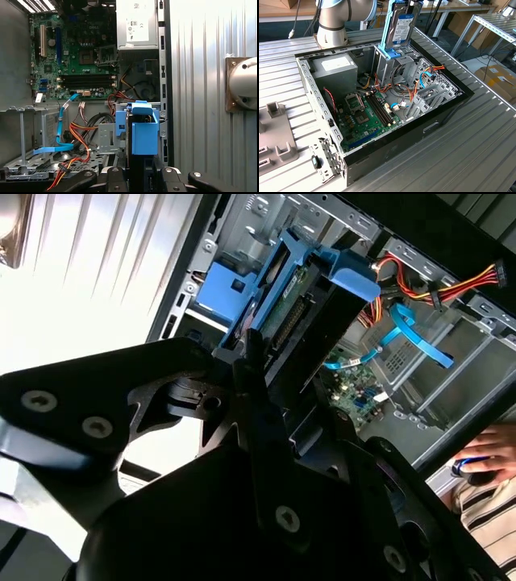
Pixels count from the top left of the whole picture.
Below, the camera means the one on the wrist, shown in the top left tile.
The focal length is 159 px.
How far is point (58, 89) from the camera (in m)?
0.445
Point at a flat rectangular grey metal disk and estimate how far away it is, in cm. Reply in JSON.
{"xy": [128, 137], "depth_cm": 12.6}
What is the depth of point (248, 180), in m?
0.472
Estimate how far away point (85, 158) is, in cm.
38.7
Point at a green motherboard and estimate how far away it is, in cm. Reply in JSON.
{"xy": [80, 52], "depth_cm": 44.4}
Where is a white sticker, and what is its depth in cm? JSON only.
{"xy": [136, 23], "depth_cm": 30.7}
